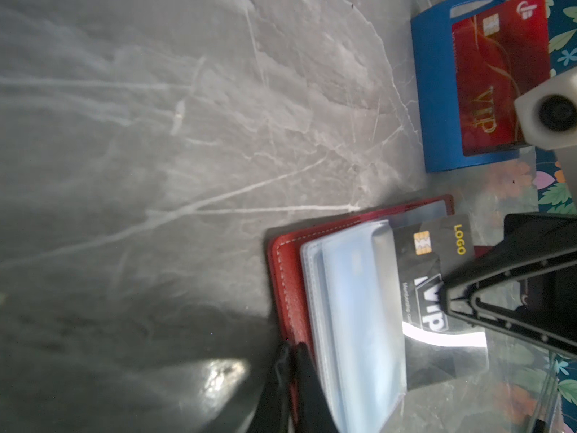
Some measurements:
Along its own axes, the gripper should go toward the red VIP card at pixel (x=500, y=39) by one hundred thirty-three millimetres to the right and one hundred fourteen millimetres up.
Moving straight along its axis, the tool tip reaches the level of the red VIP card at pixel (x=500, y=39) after one hundred twenty-six millimetres.
